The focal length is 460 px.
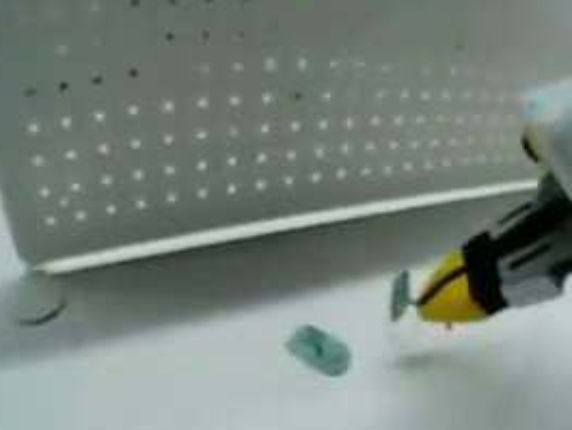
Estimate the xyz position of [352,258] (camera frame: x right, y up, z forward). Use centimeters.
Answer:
(5.9, -3.8, 40.0)

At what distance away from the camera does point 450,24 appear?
1.203 ft

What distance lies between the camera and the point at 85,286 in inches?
13.73

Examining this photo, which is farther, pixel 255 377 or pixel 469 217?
pixel 469 217

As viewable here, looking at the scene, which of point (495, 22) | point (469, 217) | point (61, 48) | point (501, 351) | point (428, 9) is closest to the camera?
point (61, 48)

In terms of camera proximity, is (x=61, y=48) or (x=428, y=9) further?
(x=428, y=9)

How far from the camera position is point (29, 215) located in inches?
12.74

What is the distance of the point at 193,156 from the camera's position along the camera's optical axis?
0.357 metres

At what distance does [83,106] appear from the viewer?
0.982 feet

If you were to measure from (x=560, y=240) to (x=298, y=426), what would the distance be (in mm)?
189

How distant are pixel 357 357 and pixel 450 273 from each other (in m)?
0.089

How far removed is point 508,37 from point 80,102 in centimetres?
38.8

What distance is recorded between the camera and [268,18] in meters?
0.315

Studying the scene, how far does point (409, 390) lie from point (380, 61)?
26.2 centimetres

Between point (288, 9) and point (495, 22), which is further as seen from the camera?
point (495, 22)

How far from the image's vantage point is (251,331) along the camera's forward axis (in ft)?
1.061

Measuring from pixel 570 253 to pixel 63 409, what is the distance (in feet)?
1.048

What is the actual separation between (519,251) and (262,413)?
0.605ft

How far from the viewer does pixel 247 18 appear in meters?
0.309

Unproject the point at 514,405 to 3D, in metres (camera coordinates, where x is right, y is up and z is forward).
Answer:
(0.153, -0.133, 0.269)

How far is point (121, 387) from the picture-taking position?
10.85 inches

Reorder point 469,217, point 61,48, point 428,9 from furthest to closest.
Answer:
point 469,217 → point 428,9 → point 61,48

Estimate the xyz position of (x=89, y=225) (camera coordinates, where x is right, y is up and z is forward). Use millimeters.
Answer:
(-162, -6, 351)
